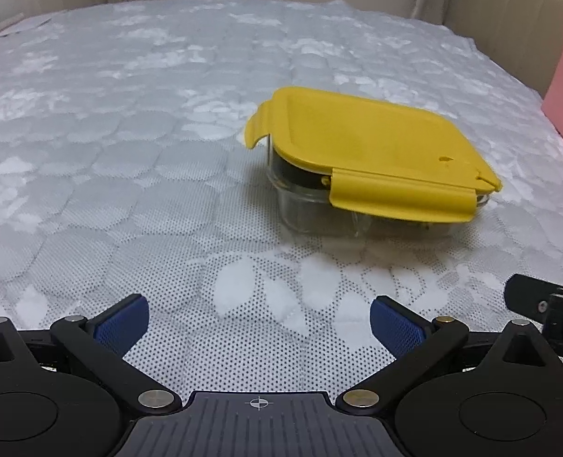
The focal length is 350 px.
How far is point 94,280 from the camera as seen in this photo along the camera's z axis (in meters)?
0.231

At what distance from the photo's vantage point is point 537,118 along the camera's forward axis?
0.574m

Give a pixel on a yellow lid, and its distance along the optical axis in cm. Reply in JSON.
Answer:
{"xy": [370, 148], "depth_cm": 26.4}

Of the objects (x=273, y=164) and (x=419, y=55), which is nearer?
(x=273, y=164)

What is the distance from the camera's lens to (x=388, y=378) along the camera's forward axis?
0.071 m

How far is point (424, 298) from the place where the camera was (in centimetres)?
24.7

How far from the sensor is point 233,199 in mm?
309

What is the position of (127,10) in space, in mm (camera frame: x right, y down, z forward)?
(-531, -764, 958)

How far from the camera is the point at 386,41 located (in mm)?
789

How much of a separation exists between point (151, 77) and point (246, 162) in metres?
0.288

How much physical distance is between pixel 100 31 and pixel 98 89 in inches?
18.62

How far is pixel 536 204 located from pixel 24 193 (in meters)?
0.591

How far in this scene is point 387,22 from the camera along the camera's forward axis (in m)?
1.018

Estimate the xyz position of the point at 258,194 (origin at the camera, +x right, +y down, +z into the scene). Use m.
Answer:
(-0.021, -0.030, 0.316)

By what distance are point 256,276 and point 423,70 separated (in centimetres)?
63.1

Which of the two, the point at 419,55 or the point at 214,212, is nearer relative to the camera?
the point at 214,212

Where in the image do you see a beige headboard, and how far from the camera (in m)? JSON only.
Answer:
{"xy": [528, 27], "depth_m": 0.749}

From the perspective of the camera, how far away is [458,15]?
1.169 metres

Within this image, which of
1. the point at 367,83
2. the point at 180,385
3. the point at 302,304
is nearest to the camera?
the point at 180,385
